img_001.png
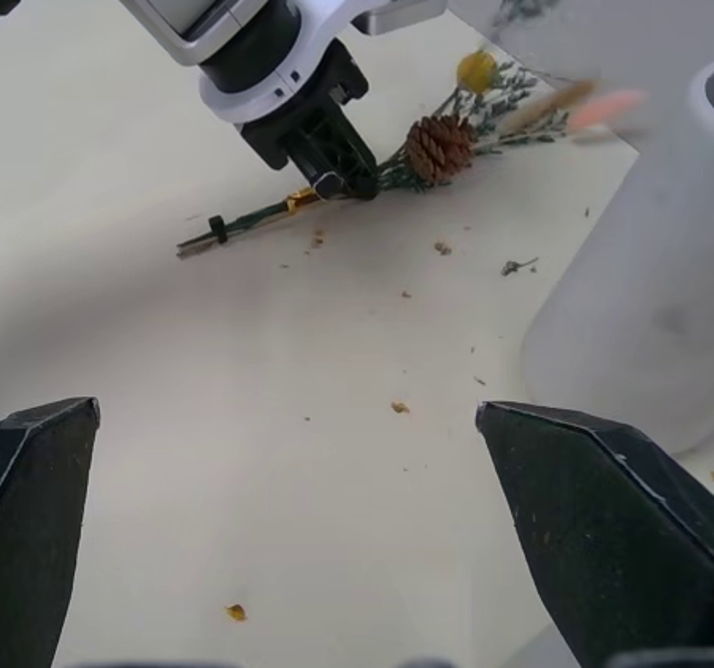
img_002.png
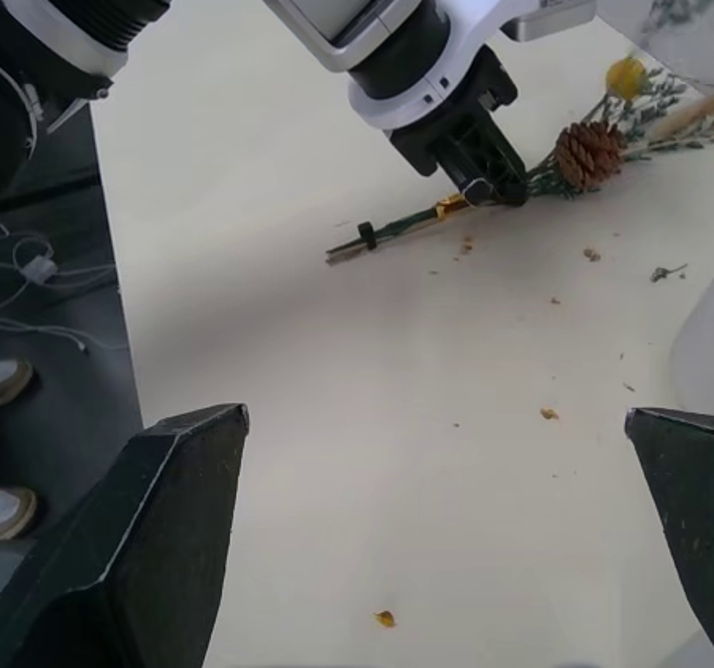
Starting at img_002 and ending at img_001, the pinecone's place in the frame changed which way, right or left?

Left

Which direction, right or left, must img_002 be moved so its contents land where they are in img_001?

Left

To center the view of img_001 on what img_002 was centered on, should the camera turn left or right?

Left

